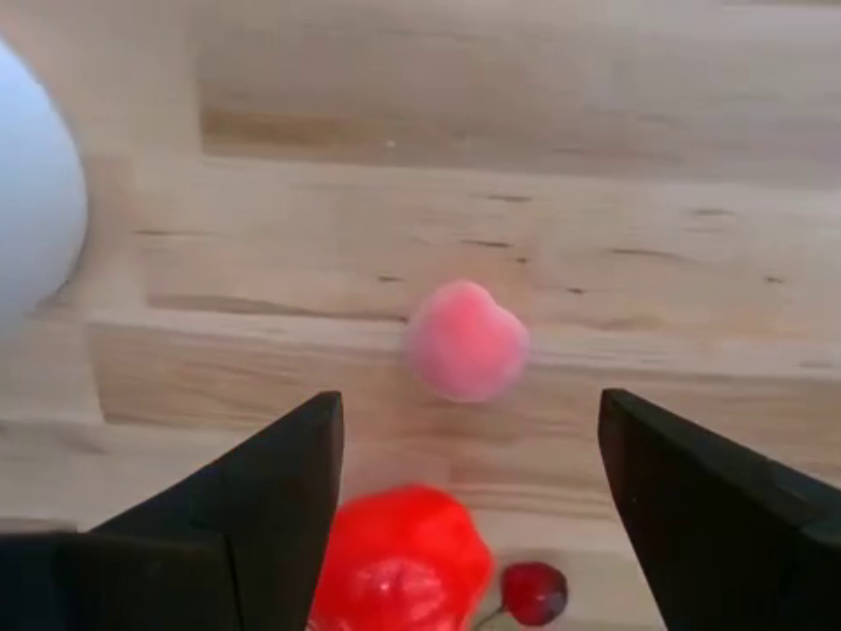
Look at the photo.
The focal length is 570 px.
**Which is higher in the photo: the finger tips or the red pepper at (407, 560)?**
the finger tips

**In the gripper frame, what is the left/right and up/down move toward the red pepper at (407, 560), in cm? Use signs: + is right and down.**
-1.5, 6.3

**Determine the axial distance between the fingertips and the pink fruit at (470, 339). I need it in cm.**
4.6

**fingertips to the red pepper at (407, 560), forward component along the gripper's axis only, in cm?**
2.9

